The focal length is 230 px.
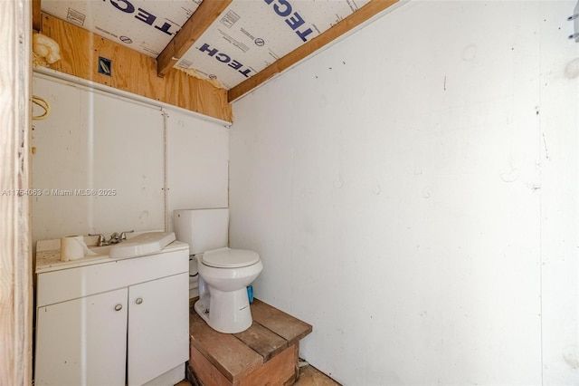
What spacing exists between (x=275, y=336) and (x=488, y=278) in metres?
1.07

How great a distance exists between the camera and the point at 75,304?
3.25 ft

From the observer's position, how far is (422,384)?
1.01m

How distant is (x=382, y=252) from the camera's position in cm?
114

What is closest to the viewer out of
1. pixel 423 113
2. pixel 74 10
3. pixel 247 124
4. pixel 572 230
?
pixel 572 230

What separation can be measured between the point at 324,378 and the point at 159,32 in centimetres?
230

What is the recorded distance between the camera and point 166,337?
4.09ft

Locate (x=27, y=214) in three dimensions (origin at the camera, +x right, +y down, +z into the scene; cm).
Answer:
(-47, 4, 41)

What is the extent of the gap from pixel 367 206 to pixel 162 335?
131 centimetres

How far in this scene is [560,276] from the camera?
0.75m

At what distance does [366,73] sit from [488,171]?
744 millimetres

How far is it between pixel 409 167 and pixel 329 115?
560 millimetres

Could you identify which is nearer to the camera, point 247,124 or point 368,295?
point 368,295

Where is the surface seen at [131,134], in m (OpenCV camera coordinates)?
(-1.08, -0.40, 1.56)

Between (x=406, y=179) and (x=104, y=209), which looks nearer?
(x=406, y=179)

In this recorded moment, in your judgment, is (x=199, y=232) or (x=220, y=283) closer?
(x=220, y=283)

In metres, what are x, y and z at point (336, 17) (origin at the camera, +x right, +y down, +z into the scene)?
(0.26, -0.97, 1.26)

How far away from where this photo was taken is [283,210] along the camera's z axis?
1613mm

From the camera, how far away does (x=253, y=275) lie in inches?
54.2

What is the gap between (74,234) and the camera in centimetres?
134

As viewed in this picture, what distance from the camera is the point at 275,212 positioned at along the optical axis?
167cm

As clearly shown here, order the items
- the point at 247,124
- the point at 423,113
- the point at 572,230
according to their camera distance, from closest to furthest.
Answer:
the point at 572,230, the point at 423,113, the point at 247,124

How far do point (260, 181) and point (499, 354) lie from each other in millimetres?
1556
